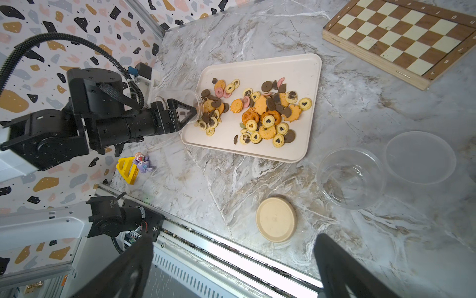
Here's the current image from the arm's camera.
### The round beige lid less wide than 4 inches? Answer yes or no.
yes

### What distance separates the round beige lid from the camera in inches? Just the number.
13.4

